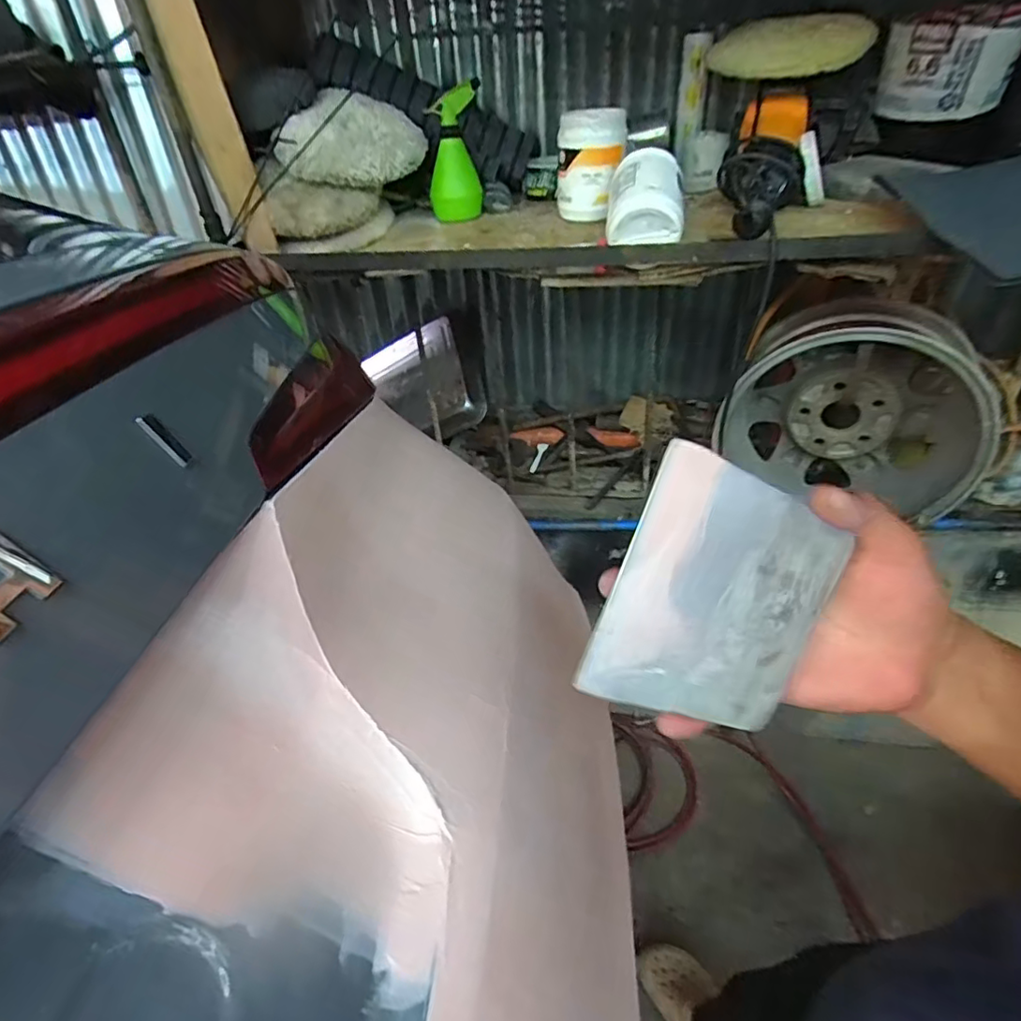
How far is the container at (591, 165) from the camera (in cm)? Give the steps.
Edges: (593, 108), (590, 223)
True size ≈ 16.9 cm
Size in pixels = sqrt((593 - 590)^2 + (223 - 108)^2) = 115 px
Focal length ≈ 580 px
Distance from the camera = focal length * true size / size in pixels = 580 * 16.9 / 115 = 85.2 cm
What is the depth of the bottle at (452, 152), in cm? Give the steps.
Edges: (457, 85), (456, 223)
True size ≈ 22.4 cm
Size in pixels = sqrt((457 - 456)^2 + (223 - 85)^2) = 138 px
Distance from the camera = focal length * true size / size in pixels = 580 * 22.4 / 138 = 94.1 cm
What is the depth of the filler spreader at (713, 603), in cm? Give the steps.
Edges: (746, 471), (648, 713)
True size ≈ 13.5 cm
Size in pixels = sqrt((746 - 648)^2 + (713 - 471)^2) = 261 px
Distance from the camera = focal length * true size / size in pixels = 580 * 13.5 / 261 = 30.0 cm
